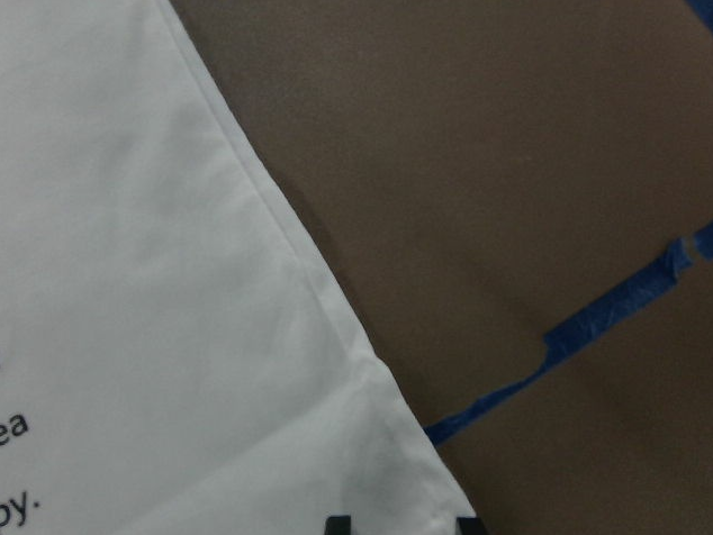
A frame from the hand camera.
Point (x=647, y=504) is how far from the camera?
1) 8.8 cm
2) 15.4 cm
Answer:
2
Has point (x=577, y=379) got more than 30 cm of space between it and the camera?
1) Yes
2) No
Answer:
2
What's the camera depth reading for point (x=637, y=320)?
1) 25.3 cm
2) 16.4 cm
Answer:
2
